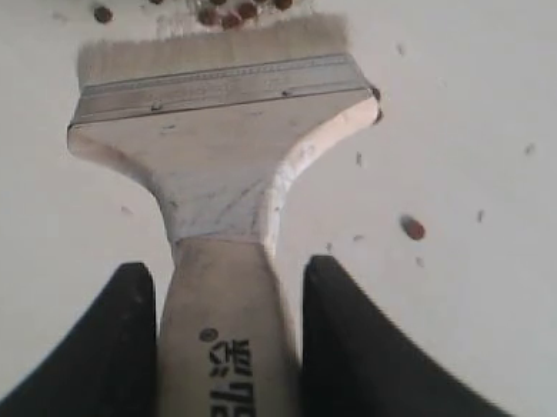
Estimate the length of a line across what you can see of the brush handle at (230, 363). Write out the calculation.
Real size ≈ 2.1 cm
Edge pixels: (159, 363), (297, 363)
Size in the image = 297 - 159 = 138 px
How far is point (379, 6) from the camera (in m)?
0.298
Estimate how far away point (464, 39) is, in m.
0.292
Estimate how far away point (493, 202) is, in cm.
29.5
